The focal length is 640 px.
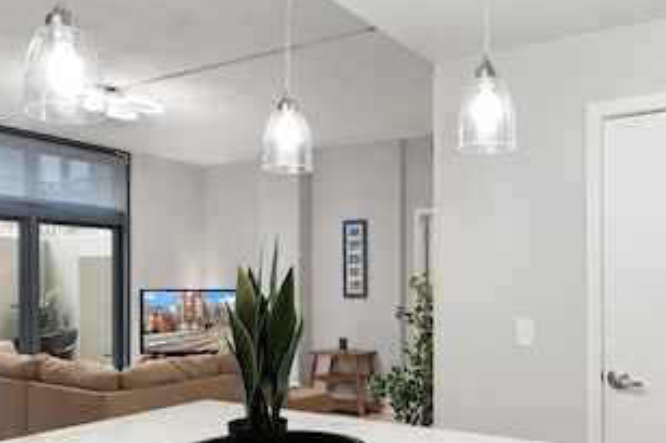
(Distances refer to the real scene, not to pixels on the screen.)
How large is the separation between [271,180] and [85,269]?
199cm

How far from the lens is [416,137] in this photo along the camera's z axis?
238 inches

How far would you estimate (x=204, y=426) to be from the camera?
179 centimetres

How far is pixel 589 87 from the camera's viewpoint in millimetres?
2585

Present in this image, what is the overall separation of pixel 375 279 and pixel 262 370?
16.5ft

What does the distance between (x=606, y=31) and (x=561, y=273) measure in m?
1.00

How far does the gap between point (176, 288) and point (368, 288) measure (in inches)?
88.9

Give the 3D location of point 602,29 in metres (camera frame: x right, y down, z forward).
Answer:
(1.10, -0.78, 2.56)

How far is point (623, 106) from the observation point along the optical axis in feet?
8.11

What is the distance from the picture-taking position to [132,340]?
6759 millimetres

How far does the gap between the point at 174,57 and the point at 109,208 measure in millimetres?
2999

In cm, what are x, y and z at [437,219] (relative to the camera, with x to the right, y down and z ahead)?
(50, -1, 296)

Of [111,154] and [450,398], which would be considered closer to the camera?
[450,398]

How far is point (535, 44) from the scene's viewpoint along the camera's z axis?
2.74 m

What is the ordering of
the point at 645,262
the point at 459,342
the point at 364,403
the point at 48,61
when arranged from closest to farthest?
the point at 48,61 < the point at 645,262 < the point at 459,342 < the point at 364,403

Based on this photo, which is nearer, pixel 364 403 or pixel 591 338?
pixel 591 338

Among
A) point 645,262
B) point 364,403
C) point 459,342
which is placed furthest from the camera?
point 364,403

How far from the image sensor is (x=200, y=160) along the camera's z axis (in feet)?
24.3

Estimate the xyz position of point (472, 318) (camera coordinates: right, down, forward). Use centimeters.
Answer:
(64, 44, 281)

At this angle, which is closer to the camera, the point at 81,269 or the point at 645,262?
the point at 645,262

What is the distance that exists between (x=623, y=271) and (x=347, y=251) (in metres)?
4.15

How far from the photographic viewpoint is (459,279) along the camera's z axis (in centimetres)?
287

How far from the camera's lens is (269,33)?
362 cm
